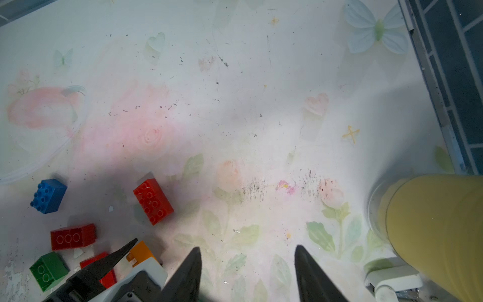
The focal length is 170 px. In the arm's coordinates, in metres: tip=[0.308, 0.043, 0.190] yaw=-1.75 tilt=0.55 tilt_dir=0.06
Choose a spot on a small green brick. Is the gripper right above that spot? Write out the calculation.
Small green brick: at (49, 271)
Going straight down, the gripper lands at: (261, 199)
Error right in the image ≈ -0.361 m
Error up in the image ≈ -0.120 m
Image right, in the arm's axes = (cos(yaw), sin(yaw)) = (cos(-1.75), sin(-1.75)) = (-0.178, -0.984)
Image up, in the arm's axes = (-sin(yaw), cos(yaw)) = (0.984, -0.178)
Move = error right × image right + error up × image up = -0.361 × (-0.178, -0.984) + (-0.120) × (0.984, -0.178) = (-0.054, 0.377) m
Target = tip + move = (0.308, 0.043) + (-0.054, 0.377) = (0.254, 0.420) m
Length of the move = √((-0.054)² + 0.377²) = 0.381 m
Lined up (within 0.02 m)? 0.381 ≥ 0.02, so no
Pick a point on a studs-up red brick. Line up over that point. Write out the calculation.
Studs-up red brick: at (150, 195)
Going straight down, the gripper lands at: (261, 199)
Error right in the image ≈ -0.178 m
Error up in the image ≈ 0.003 m
Image right, in the arm's axes = (cos(yaw), sin(yaw)) = (cos(-1.75), sin(-1.75)) = (-0.178, -0.984)
Image up, in the arm's axes = (-sin(yaw), cos(yaw)) = (0.984, -0.178)
Move = error right × image right + error up × image up = -0.178 × (-0.178, -0.984) + 0.003 × (0.984, -0.178) = (0.035, 0.175) m
Target = tip + move = (0.308, 0.043) + (0.035, 0.175) = (0.343, 0.218) m
Length of the move = √(0.035² + 0.175²) = 0.178 m
Lined up before the move (within 0.02 m)? 0.178 ≥ 0.02, so no
